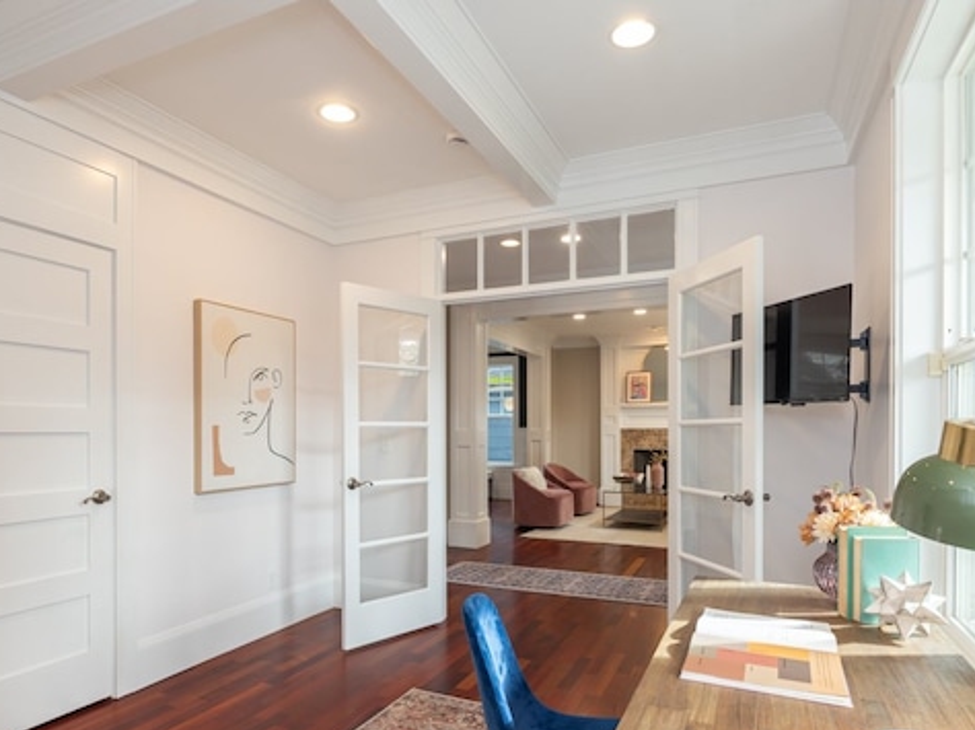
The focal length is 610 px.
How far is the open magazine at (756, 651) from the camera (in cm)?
125.8
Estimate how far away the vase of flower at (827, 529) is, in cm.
165.7
